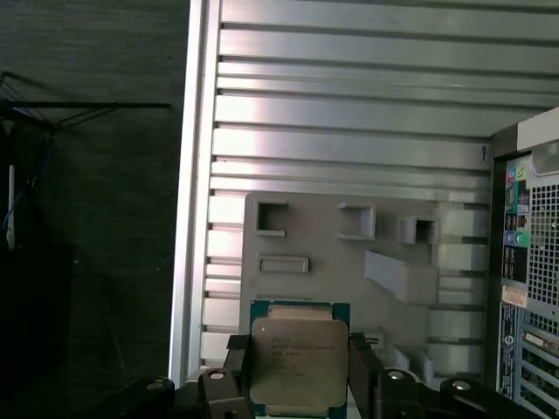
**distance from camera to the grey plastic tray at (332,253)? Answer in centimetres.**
About 40 cm.

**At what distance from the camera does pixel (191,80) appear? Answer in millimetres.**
About 409 mm.

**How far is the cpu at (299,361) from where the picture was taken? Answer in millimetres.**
About 151 mm.

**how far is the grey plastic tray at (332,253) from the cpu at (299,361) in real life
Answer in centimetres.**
About 25 cm.

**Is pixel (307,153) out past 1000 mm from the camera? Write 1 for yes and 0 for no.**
0

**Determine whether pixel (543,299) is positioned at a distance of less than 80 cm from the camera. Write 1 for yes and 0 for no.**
1

